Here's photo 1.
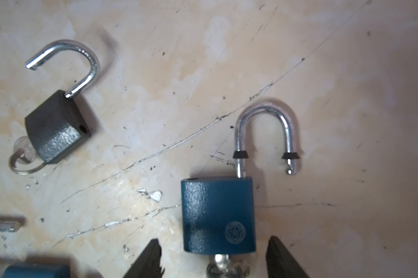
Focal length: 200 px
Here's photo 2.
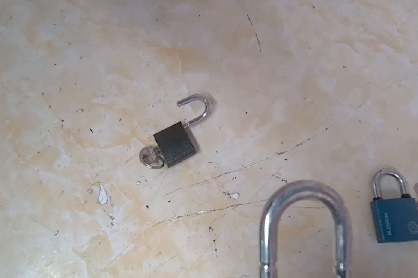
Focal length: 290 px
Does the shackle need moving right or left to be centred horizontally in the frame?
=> Left.
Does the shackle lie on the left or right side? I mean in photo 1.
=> Left.
